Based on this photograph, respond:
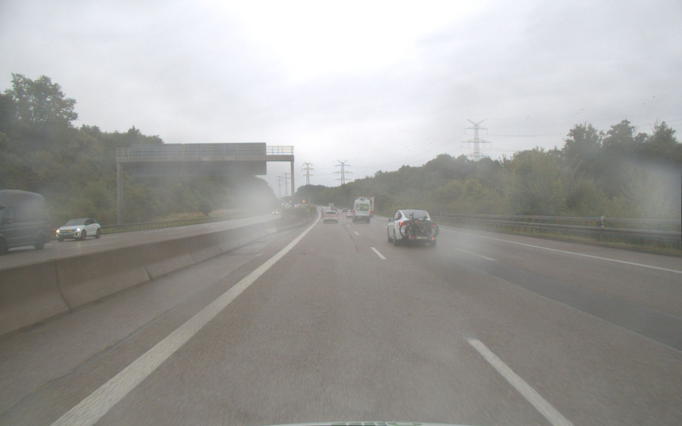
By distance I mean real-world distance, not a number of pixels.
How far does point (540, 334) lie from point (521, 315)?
1323 mm

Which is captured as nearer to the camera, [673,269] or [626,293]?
[626,293]

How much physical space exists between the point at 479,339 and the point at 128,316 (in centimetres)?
506

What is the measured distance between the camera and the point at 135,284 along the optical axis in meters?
11.6

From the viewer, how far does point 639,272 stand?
14491 millimetres

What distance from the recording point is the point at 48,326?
7.80m

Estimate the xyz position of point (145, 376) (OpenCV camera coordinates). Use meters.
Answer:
(-1.89, 1.50, 5.40)

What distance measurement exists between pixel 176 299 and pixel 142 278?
8.55 feet

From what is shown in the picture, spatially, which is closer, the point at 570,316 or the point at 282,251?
the point at 570,316

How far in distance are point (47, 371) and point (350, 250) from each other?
1758 centimetres

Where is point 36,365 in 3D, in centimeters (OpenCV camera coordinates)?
(-314, 151, 581)

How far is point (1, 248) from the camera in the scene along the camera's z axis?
26.7m

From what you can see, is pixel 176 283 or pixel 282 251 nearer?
pixel 176 283

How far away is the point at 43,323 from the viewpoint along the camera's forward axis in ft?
26.0

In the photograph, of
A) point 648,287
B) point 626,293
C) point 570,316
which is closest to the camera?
point 570,316

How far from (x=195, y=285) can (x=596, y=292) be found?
26.5ft

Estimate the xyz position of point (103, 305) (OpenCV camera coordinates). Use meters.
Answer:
(-4.06, 1.53, 9.57)

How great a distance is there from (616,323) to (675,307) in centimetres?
211

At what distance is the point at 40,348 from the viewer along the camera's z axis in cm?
640

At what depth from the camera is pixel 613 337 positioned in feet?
23.2

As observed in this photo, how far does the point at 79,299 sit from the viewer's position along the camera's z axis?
30.0 feet

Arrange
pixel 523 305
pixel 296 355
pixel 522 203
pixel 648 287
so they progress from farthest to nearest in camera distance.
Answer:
pixel 522 203, pixel 648 287, pixel 523 305, pixel 296 355

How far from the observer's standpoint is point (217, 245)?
20.5 metres
